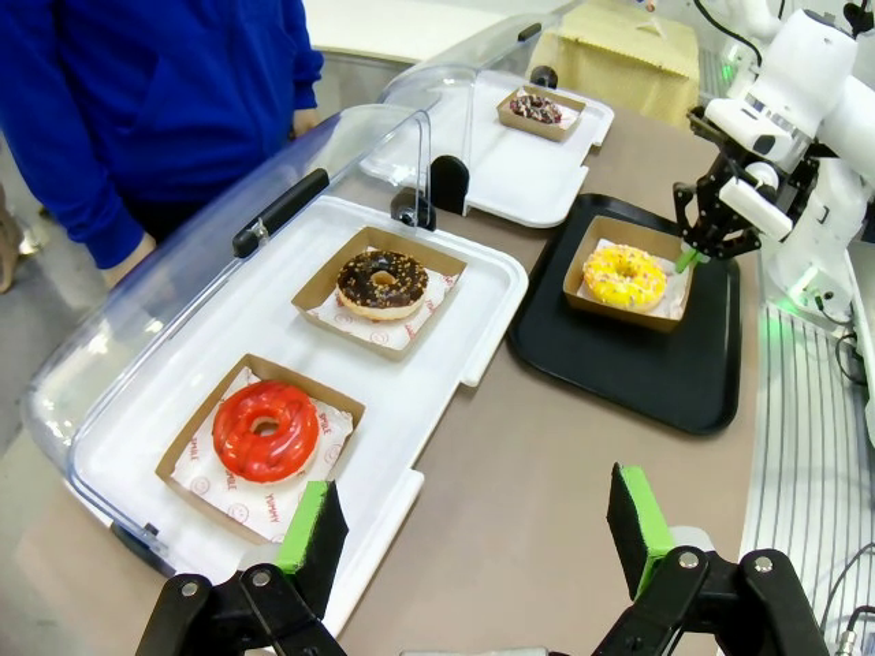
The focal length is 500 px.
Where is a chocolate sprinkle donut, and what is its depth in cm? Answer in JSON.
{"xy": [380, 279], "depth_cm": 51.9}
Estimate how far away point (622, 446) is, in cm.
43.7
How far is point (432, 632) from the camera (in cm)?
32.8
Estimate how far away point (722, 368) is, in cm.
50.5
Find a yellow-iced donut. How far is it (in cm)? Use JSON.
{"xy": [624, 276], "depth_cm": 53.2}
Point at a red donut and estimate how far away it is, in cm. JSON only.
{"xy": [256, 457], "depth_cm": 37.0}
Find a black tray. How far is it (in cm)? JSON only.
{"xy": [676, 376], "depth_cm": 49.4}
